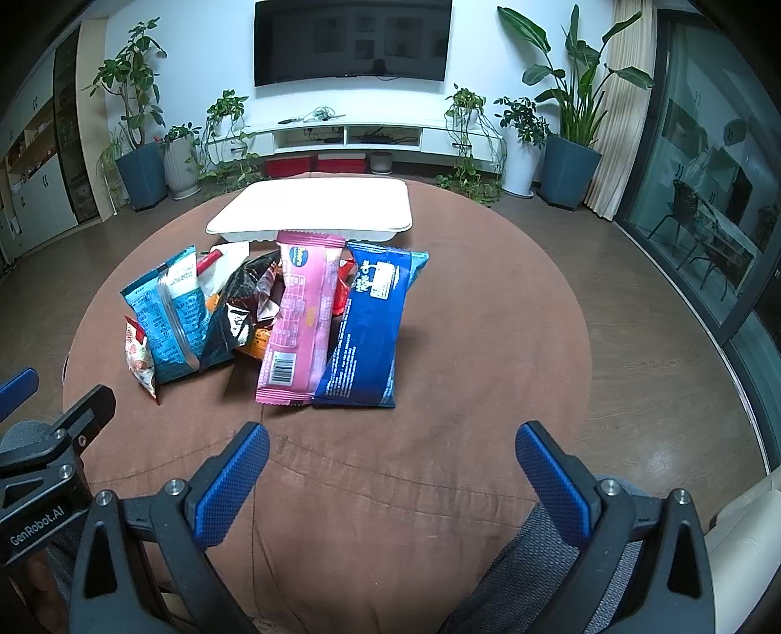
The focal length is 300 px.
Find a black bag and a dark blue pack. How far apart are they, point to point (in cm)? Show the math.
Black bag: at (235, 311), depth ≈ 17.4 cm
Dark blue pack: at (371, 331), depth ≈ 17.8 cm
Difference in the image plane ≈ 9.0 cm
Depth difference = 17.8 - 17.4 = 0.4 cm
Total distance = sqrt(difference in the image plane^2 + depth difference^2) = sqrt(9.0^2 + 0.4^2) = 9.0 cm
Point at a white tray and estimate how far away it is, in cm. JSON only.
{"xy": [313, 207], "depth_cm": 37.0}
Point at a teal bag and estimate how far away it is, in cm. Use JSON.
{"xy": [171, 311], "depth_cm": 17.9}
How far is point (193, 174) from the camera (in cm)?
152.0
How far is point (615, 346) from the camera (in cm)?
91.4
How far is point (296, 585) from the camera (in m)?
0.116
